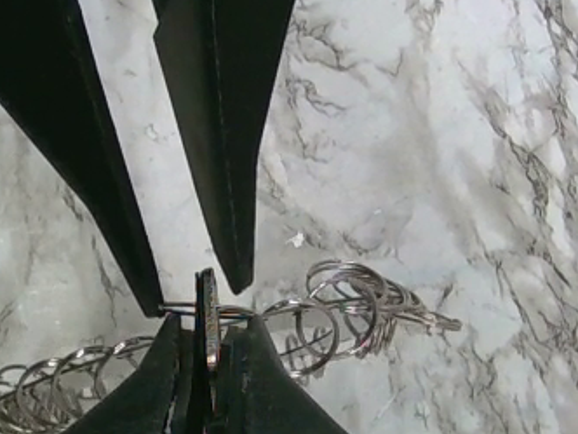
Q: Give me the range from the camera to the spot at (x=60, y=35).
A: 100 millimeters
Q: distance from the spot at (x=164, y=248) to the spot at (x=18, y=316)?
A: 78 millimeters
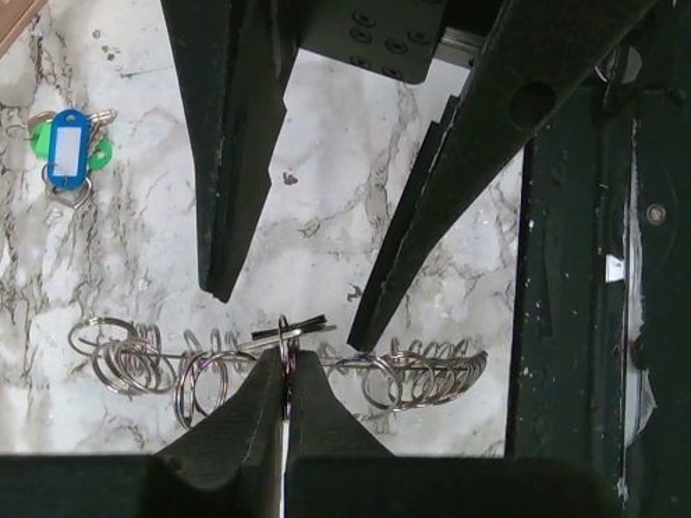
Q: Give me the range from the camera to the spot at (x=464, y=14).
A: 134 millimeters
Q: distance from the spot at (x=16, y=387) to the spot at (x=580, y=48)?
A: 314 millimeters
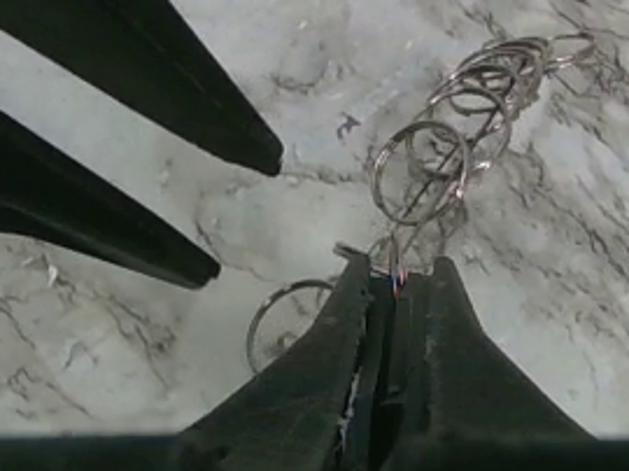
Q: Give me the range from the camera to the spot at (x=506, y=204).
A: 313 millimeters
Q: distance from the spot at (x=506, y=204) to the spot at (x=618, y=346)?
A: 63 millimeters
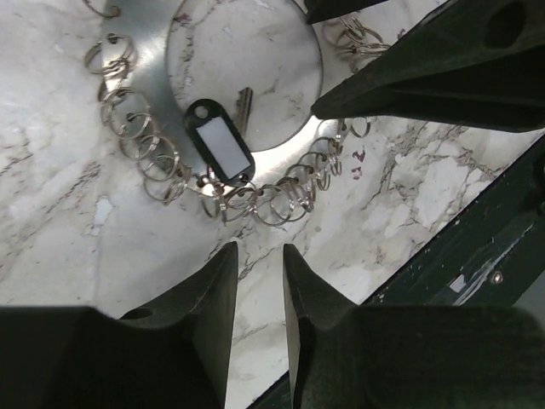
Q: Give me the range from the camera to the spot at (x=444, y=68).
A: 82 millimeters
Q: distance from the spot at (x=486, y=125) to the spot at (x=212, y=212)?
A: 130 millimeters
